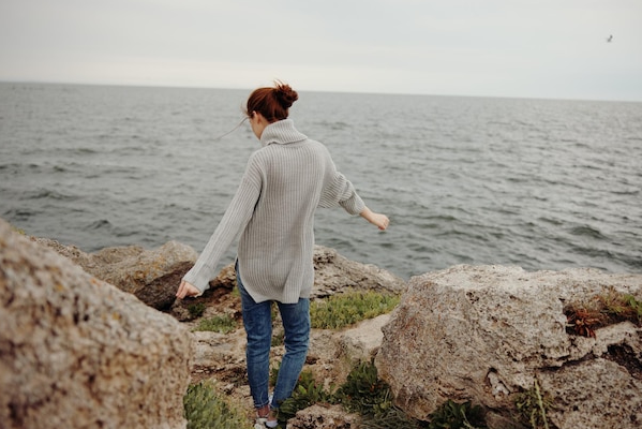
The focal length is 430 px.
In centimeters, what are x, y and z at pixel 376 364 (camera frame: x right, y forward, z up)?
(63, 483, -170)

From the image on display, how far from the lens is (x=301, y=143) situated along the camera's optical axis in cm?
361

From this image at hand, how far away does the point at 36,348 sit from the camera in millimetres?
1859

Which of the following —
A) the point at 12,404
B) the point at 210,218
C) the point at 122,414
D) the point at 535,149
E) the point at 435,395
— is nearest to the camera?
the point at 12,404

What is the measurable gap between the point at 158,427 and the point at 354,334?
381cm

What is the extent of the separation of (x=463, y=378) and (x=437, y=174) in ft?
104

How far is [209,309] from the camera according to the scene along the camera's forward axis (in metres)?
8.97

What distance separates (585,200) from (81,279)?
30.6m

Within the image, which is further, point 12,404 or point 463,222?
point 463,222

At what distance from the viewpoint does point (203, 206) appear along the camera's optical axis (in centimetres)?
2386

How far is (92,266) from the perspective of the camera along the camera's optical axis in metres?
9.60

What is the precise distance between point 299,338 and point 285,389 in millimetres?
708

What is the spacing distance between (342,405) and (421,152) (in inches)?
1681

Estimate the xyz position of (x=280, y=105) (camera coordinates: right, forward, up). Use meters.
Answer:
(-0.34, 3.63, 0.92)

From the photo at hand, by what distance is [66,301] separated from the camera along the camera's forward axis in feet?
6.73

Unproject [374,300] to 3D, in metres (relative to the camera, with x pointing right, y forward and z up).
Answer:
(0.95, 7.50, -1.52)

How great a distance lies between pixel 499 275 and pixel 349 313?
10.1 ft

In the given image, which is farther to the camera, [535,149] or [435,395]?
[535,149]

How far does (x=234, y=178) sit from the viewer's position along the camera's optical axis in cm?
3161

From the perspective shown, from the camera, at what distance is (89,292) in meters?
2.21

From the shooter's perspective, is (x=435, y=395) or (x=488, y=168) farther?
(x=488, y=168)

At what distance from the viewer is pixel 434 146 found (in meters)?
50.4

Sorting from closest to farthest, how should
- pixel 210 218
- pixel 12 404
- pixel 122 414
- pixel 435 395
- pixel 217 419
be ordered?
1. pixel 12 404
2. pixel 122 414
3. pixel 217 419
4. pixel 435 395
5. pixel 210 218
